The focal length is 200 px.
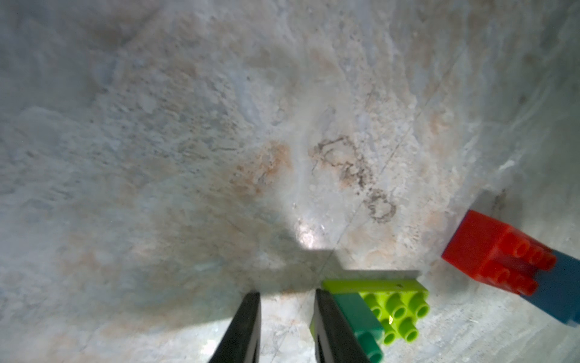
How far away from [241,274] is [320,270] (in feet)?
0.127

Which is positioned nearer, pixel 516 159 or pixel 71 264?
pixel 71 264

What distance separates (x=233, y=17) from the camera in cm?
6.4

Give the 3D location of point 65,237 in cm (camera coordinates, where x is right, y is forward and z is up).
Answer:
(-7.5, 6.9, -1.7)

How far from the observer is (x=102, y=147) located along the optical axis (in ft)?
0.212

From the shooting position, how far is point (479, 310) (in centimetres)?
15.2

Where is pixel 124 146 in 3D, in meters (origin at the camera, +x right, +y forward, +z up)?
(-0.053, 0.066, 0.012)

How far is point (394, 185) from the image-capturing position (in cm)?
9.8

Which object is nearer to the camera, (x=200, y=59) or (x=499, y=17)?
(x=200, y=59)

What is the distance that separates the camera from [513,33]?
0.300ft

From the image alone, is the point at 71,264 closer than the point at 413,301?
Yes

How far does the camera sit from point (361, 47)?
0.077 metres

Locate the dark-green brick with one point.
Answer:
(357,317)

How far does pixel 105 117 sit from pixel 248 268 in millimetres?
73

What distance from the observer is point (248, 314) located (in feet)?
0.254

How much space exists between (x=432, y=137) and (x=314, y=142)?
2.34 inches

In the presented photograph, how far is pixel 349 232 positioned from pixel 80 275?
109 mm

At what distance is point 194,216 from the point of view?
0.255 ft
